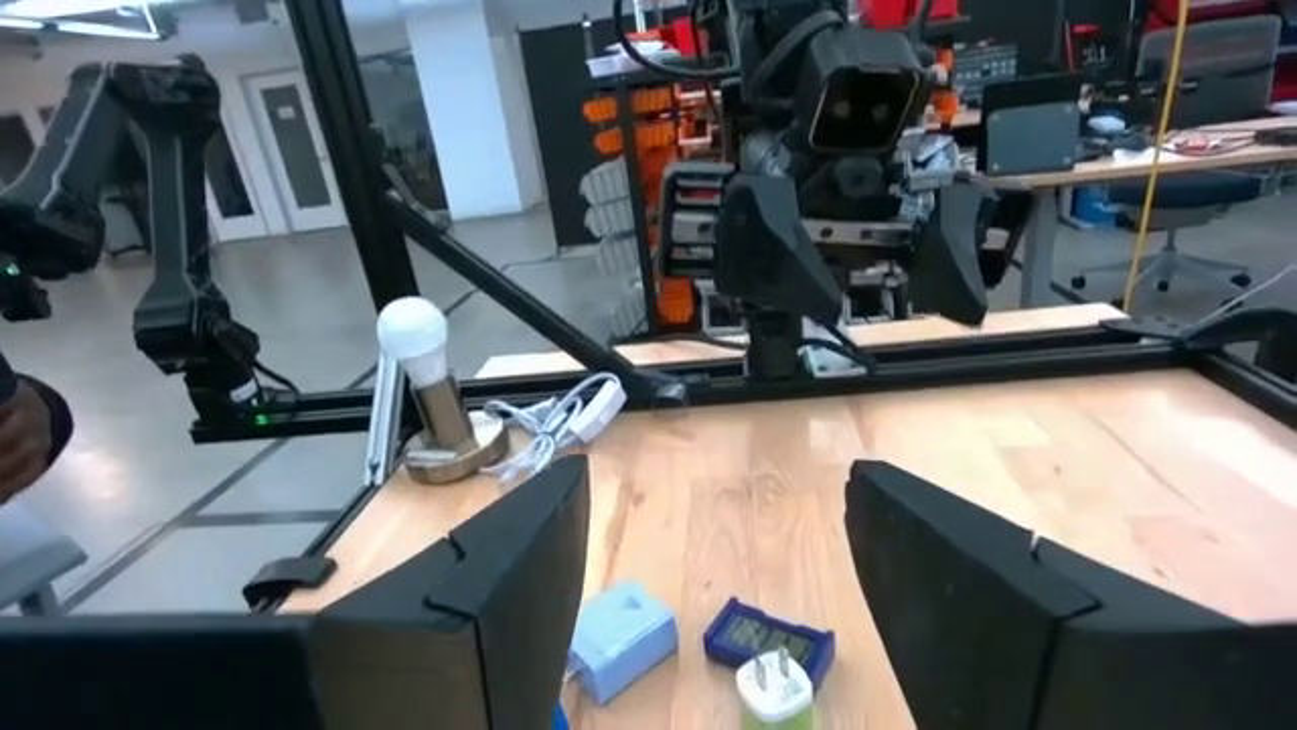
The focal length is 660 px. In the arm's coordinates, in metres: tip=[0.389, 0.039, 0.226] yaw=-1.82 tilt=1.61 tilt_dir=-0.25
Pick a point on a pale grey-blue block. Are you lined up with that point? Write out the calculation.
Pale grey-blue block: pixel (625, 639)
Going straight down, the gripper lands: below the image
Error right in the image: about -0.051 m
Error up in the image: about 0.181 m
Image right, in the arm's axes = (cos(yaw), sin(yaw)) = (cos(-1.82), sin(-1.82)) = (-0.247, -0.969)
Image up, in the arm's axes = (-sin(yaw), cos(yaw)) = (0.969, -0.247)
Move = error right * image right + error up * image up = -0.051 * (-0.247, -0.969) + 0.181 * (0.969, -0.247) = (0.188, 0.005) m
Goal = tip + move = (0.389, 0.039) + (0.188, 0.005) = (0.577, 0.044) m
Distance to move = sqrt(0.188^2 + 0.005^2) = 0.188 m
Lined up (within 0.02 m)? 0.188 >= 0.02, so no
